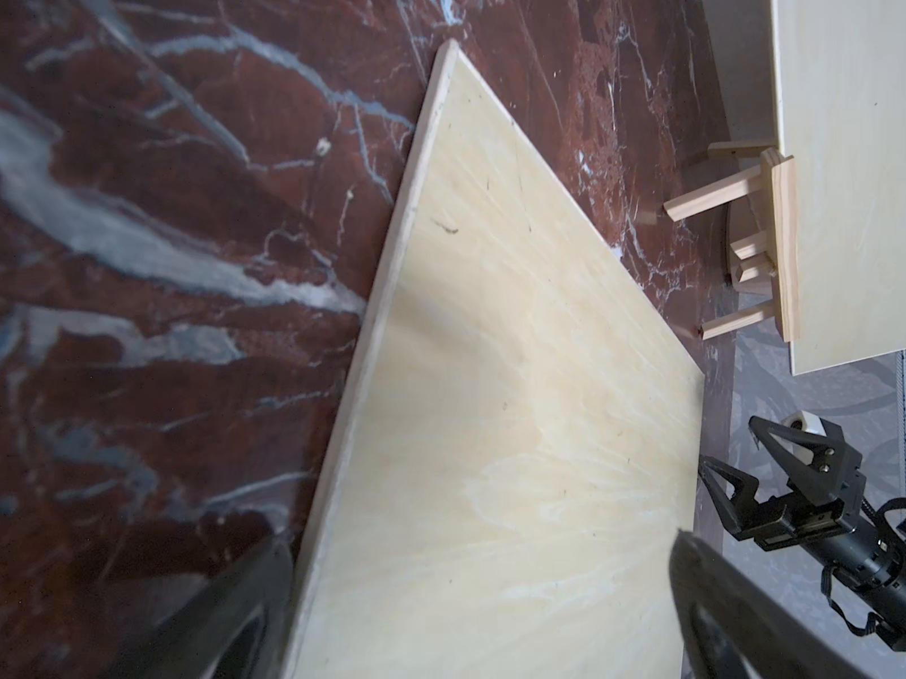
Right now, the board seen at (504, 501) is 67mm from the gripper tips.
